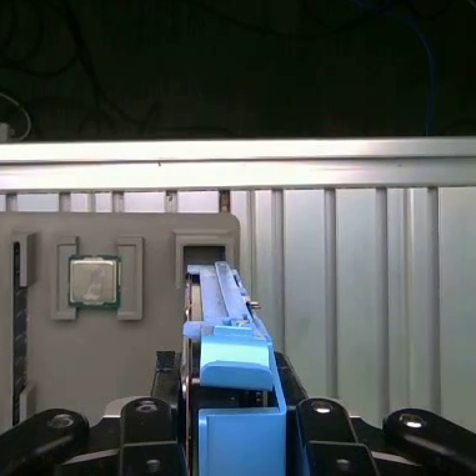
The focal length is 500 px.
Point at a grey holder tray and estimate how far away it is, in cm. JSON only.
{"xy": [35, 339], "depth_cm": 35.7}
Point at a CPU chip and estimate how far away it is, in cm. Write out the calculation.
Location: (95, 281)
Edge pixels: (94, 256), (94, 307)
Span in pixels = 307 - 256 = 51 px
Actual span ≈ 3.6 cm
Depth = focal length · actual span / span in pixels = 500 · 3.6 / 51 = 35.3 cm
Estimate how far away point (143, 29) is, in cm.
119.8
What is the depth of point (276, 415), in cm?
11.4
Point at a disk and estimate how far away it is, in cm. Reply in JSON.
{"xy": [238, 367], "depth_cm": 12.1}
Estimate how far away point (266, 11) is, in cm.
120.4
